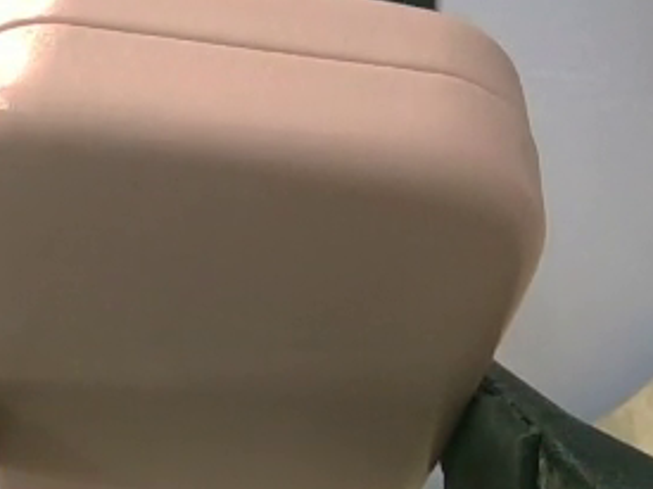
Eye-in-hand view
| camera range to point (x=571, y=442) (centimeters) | 10.2 |
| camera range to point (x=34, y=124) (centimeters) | 9.2 |
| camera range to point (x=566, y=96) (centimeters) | 62.4 |
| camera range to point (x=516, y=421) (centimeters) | 11.0 |
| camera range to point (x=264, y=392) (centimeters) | 11.9 |
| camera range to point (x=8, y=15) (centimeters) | 10.2 |
